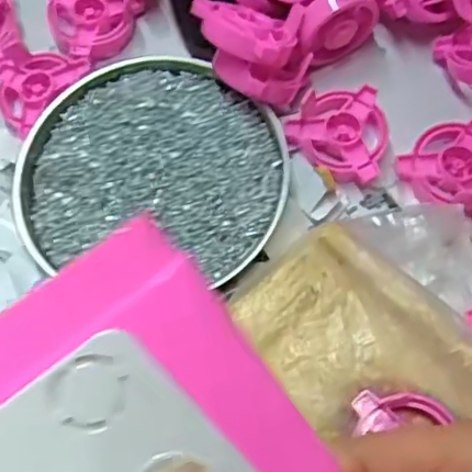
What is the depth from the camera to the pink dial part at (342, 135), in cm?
36.3
